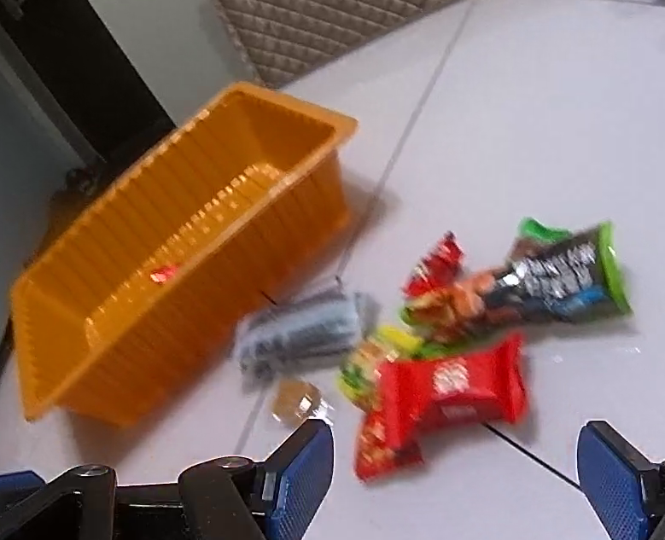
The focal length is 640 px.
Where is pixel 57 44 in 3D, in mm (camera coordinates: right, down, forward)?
(-1436, -1115, 2885)

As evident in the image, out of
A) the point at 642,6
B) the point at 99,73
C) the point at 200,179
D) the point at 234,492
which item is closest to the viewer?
the point at 234,492

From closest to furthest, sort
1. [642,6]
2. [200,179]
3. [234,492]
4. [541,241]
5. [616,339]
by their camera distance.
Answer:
1. [234,492]
2. [616,339]
3. [541,241]
4. [642,6]
5. [200,179]

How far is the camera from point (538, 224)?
0.319 m

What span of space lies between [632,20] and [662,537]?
19.30 inches

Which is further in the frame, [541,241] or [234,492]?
[541,241]

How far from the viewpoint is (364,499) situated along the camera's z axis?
0.929 feet

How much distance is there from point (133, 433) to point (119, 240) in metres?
0.192

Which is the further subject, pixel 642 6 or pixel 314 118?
pixel 642 6

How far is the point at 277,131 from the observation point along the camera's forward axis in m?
0.495

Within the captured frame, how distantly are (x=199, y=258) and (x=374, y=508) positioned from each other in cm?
17.5

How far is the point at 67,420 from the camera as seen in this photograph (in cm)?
45.8

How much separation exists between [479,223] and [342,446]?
6.09 inches

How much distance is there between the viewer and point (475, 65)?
19.95 inches

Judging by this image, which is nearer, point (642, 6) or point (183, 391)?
point (183, 391)

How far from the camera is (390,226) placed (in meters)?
0.411

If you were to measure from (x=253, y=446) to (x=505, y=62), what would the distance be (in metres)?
0.355

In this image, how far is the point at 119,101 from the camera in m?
3.082

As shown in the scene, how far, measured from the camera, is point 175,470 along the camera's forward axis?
360mm

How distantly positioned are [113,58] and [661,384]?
10.338 ft

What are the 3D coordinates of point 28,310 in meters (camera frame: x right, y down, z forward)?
(-0.247, 0.031, 0.472)

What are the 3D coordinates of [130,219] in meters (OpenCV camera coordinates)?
(-0.177, -0.043, 0.533)

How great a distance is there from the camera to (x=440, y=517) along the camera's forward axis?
25.7 centimetres
